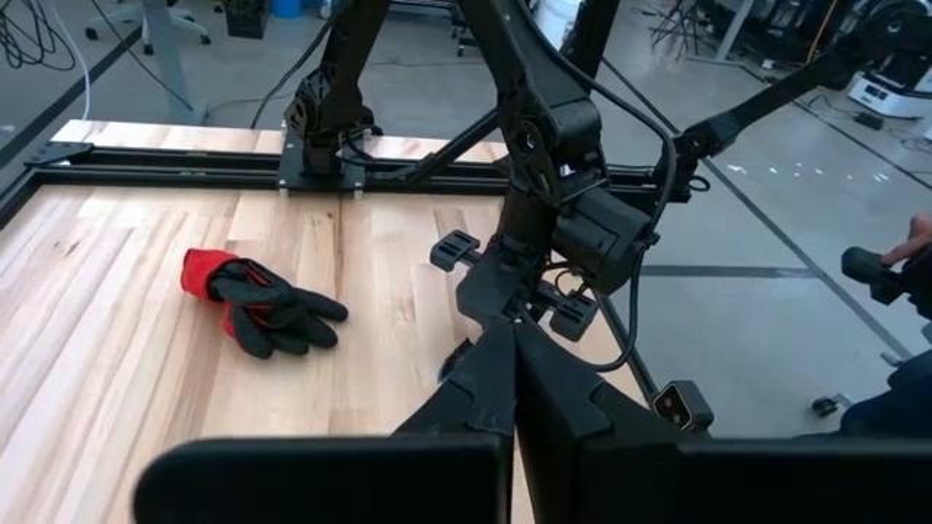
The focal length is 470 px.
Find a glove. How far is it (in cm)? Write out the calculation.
Pixel: (273, 310)
Endpoints: (182, 272), (331, 347)
Span in pixels = √((331 − 182)² + (347 − 272)²) = 167 px
True span ≈ 17.7 cm
Distance = focal length × true span / span in pixels = 470 × 17.7 / 167 = 49.8 cm
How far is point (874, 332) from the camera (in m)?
2.026
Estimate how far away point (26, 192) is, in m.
0.603
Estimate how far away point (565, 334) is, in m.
0.453
